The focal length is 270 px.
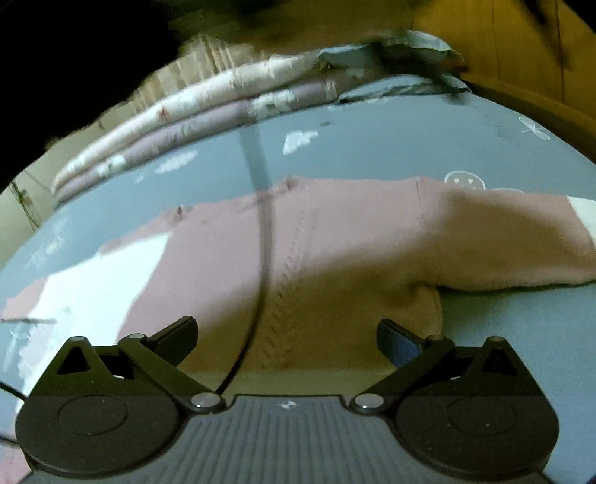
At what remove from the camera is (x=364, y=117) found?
0.616 metres

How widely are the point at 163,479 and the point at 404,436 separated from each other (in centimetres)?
4.4

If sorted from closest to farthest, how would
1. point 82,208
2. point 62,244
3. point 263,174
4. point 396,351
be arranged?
point 396,351, point 263,174, point 62,244, point 82,208

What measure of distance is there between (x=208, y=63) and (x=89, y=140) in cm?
123.0

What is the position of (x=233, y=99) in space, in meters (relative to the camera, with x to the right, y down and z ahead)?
(-0.165, -0.515, 0.817)

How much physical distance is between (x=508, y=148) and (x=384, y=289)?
16.38 inches

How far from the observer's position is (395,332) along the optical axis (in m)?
0.106

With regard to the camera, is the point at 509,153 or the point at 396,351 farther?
the point at 509,153

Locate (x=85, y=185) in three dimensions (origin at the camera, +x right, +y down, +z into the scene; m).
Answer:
(-0.953, -0.328, 1.063)

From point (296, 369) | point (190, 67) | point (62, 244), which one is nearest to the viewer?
point (296, 369)

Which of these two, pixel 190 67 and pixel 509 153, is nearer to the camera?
pixel 509 153

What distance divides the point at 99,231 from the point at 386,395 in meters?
0.705

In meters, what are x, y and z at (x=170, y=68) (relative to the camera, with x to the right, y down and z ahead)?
(-0.997, -1.632, 1.903)

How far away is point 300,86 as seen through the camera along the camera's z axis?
0.767m

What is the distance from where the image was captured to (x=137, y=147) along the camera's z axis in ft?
3.122

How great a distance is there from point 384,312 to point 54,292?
59.4 cm

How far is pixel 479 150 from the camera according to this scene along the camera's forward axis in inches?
14.35

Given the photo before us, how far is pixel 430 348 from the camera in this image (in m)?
0.077

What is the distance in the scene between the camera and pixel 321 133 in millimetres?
590

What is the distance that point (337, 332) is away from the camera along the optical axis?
7.29 inches

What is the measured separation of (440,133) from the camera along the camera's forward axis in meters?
0.444

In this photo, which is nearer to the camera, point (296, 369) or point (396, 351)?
point (396, 351)

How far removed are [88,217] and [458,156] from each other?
0.954 metres
